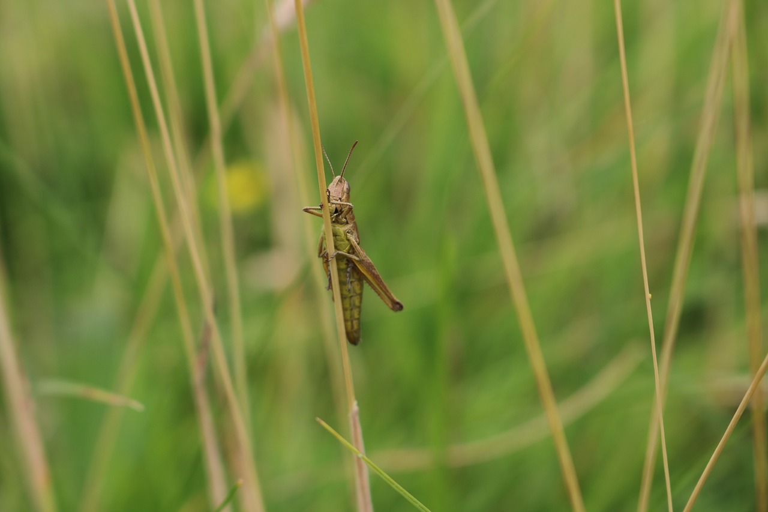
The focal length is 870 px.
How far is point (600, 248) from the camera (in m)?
0.155
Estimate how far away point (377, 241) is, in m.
0.162
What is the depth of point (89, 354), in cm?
14.1
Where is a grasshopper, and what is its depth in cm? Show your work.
Pixel: (350, 253)
Opposite edges: (323, 148), (359, 342)
Span in pixels = sqrt((359 - 323)^2 + (342 - 148)^2) = 197 px
True span: about 2.7 cm
Distance from the camera = focal length * true span / span in pixels = 870 * 2.7 / 197 = 11.9 cm
